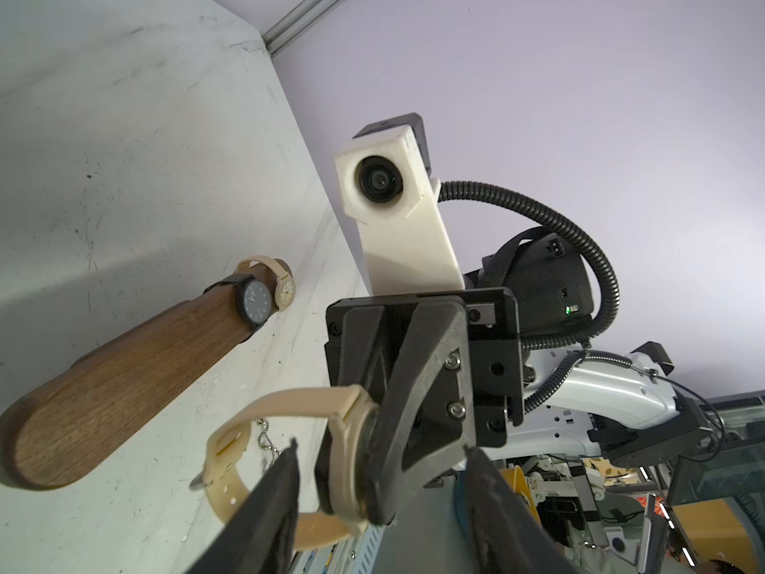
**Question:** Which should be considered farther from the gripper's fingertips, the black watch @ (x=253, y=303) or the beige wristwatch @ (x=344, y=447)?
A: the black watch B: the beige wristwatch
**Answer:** A

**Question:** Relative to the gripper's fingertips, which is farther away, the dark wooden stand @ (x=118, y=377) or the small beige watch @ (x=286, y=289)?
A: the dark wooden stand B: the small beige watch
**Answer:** B

